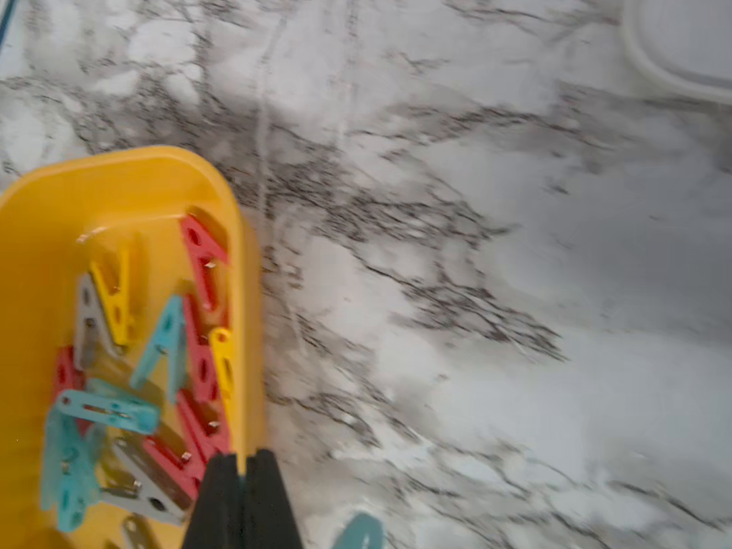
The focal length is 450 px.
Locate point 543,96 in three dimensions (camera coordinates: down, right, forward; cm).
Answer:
(-8.4, 8.4, 25.0)

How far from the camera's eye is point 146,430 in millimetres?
238

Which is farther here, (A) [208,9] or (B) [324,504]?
(A) [208,9]

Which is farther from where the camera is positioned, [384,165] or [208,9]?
[208,9]

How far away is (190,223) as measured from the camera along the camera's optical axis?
247 mm

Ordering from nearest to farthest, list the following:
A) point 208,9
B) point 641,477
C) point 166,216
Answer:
point 641,477, point 166,216, point 208,9

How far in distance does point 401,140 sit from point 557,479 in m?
0.160

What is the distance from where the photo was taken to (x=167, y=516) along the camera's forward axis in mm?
230

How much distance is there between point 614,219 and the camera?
0.240 m

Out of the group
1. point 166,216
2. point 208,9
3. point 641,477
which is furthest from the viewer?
point 208,9

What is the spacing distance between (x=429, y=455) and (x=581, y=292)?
0.097 meters

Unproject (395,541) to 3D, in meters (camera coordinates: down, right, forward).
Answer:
(0.113, 0.009, 0.232)

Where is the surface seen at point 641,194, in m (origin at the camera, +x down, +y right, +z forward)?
(-0.035, 0.116, 0.240)

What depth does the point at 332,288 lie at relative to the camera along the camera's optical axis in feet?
0.817

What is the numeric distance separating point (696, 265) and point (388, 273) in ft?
0.403

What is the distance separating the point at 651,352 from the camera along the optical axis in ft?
0.763

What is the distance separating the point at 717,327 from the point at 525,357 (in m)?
0.070

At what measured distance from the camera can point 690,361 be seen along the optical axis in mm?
231

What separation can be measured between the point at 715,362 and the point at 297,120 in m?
0.211

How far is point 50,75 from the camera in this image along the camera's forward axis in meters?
0.290

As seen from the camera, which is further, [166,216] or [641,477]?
[166,216]

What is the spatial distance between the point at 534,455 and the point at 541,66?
0.172m

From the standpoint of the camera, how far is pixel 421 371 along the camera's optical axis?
0.240 m
